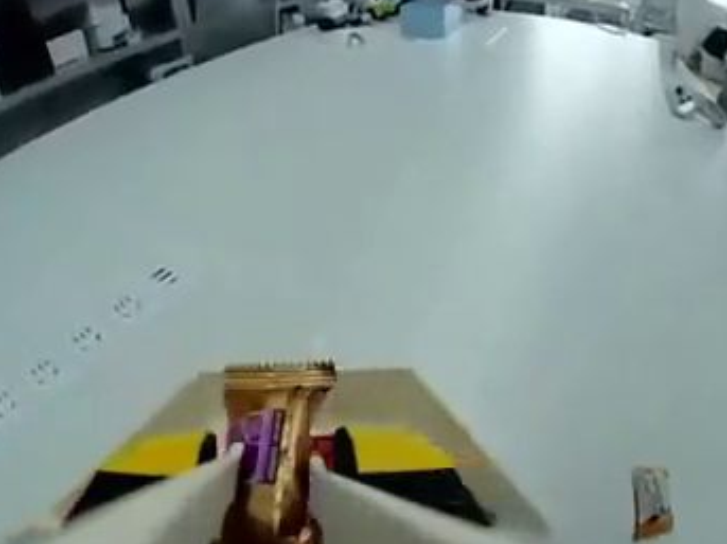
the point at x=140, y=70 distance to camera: 211 centimetres
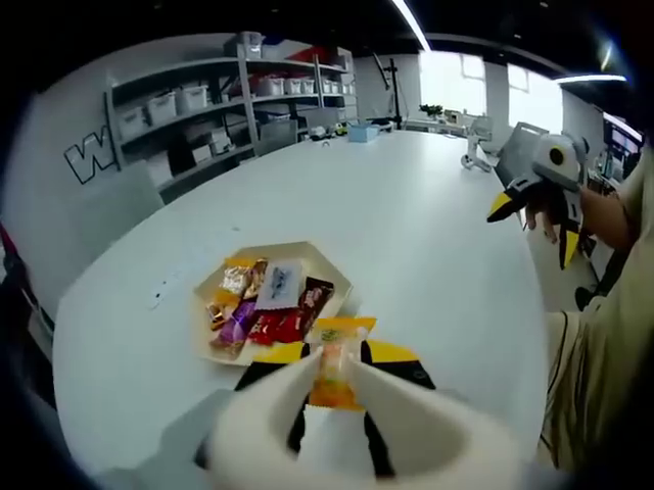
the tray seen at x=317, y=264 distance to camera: 30 centimetres
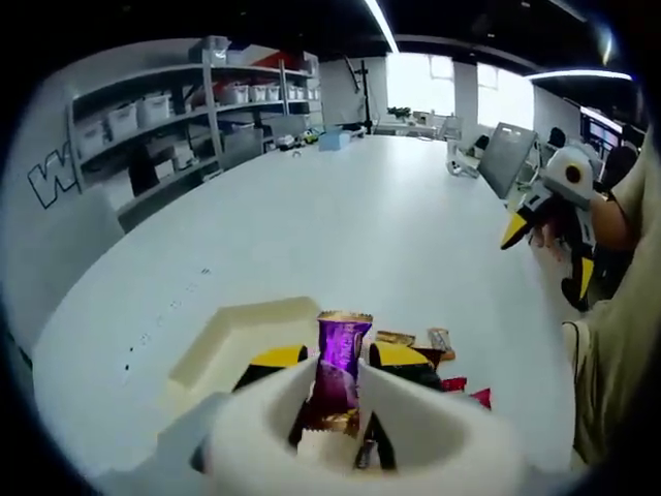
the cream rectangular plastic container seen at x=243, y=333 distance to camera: 23 centimetres
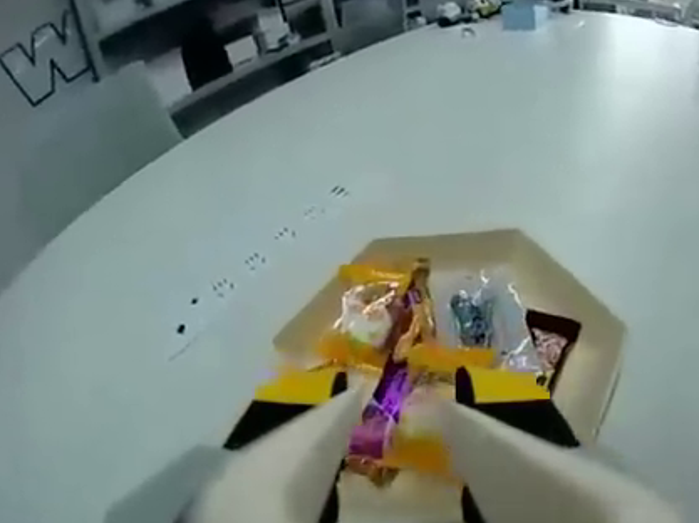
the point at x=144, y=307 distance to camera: 35 centimetres
